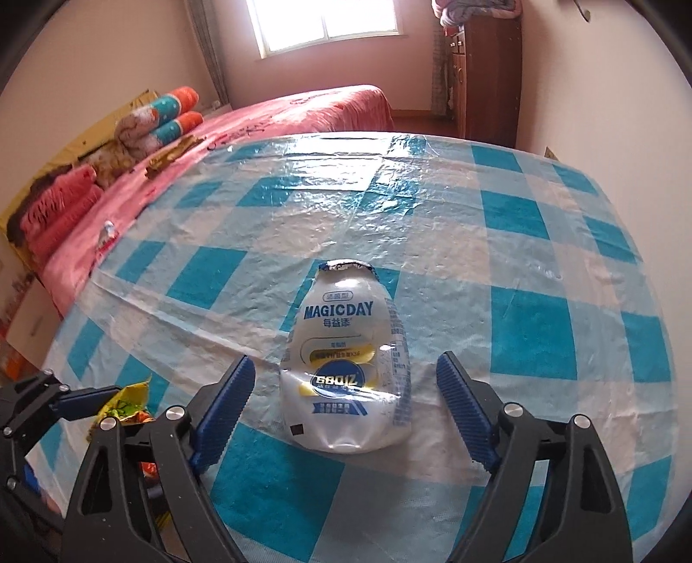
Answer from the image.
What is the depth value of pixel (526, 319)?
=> 12.7 cm.
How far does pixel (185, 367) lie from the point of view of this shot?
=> 13.5 cm.
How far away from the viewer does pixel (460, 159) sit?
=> 24.7 cm.
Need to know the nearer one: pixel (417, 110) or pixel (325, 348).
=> Pixel (325, 348).
